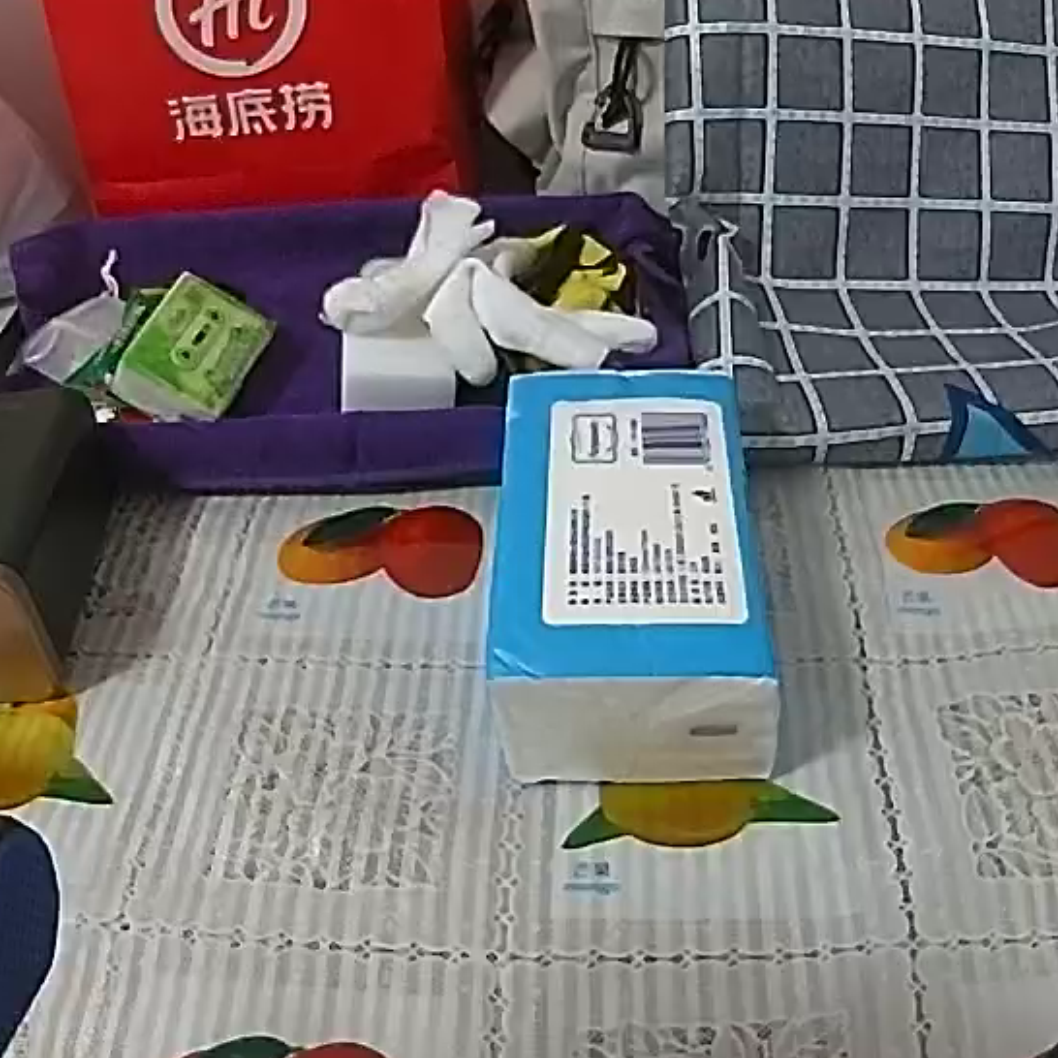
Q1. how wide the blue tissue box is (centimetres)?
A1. 8.7 cm

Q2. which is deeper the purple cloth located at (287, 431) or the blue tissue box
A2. the purple cloth

